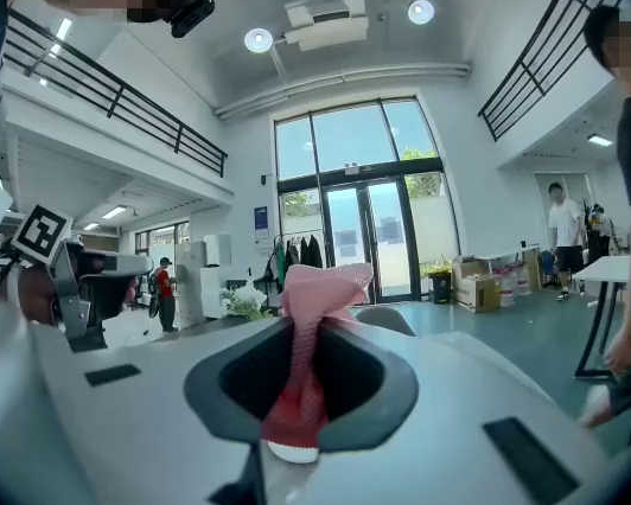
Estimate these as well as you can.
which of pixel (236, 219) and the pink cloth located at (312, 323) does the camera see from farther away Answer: Pixel (236, 219)
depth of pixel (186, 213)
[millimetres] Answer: About 3766 mm
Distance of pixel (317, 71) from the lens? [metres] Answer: About 2.808 m
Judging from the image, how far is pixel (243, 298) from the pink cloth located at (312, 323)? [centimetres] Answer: About 59.2 cm
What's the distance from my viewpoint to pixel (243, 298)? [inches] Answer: About 24.3 in
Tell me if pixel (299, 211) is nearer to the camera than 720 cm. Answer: Yes
